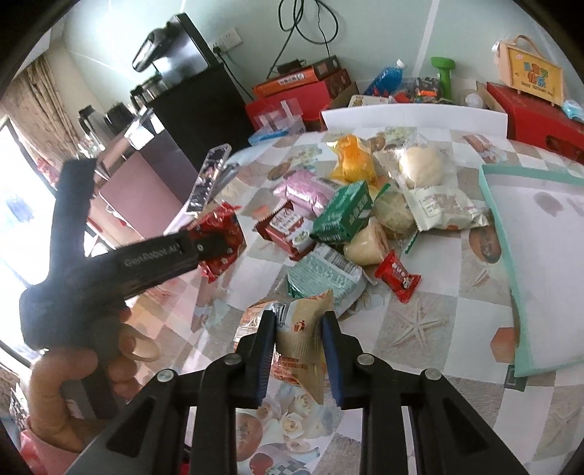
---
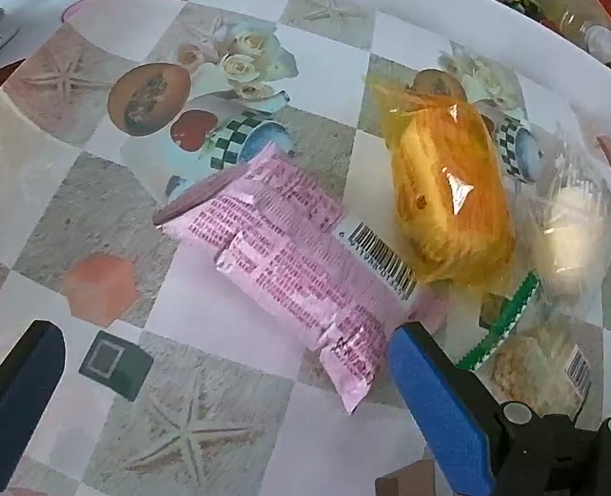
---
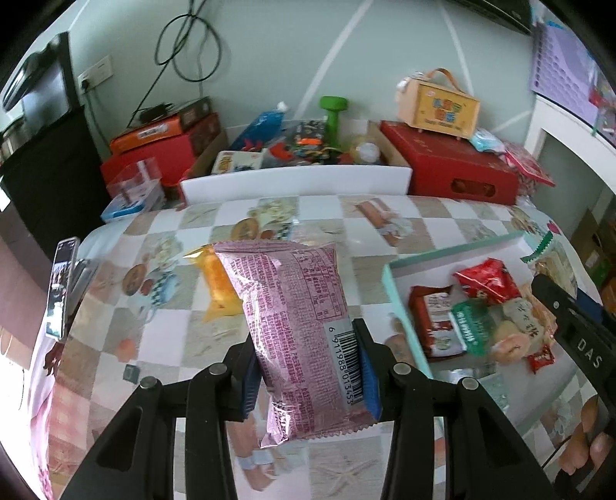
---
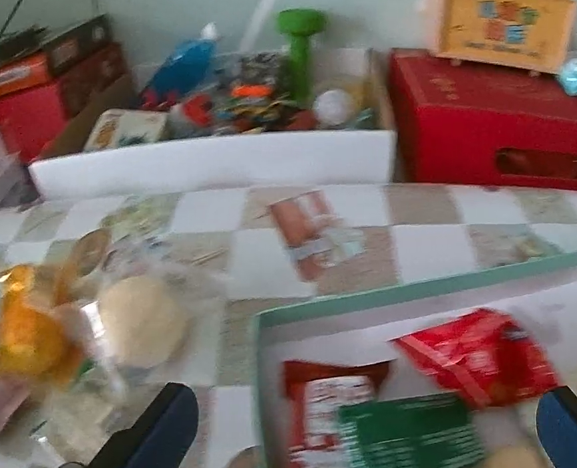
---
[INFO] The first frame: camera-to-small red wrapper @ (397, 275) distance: 171 millimetres.
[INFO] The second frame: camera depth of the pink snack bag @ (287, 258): 138 millimetres.
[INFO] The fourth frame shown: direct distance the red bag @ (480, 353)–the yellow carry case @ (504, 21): 496 millimetres.
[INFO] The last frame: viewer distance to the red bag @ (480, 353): 169 millimetres.
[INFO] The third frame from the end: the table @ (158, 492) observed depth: 127 millimetres.
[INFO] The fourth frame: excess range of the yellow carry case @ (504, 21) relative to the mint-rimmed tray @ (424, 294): 211 millimetres.
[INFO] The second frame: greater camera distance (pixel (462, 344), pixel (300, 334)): Pixel (462, 344).
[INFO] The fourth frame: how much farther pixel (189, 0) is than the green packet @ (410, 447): 424 millimetres.
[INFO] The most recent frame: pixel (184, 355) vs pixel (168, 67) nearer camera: Pixel (184, 355).
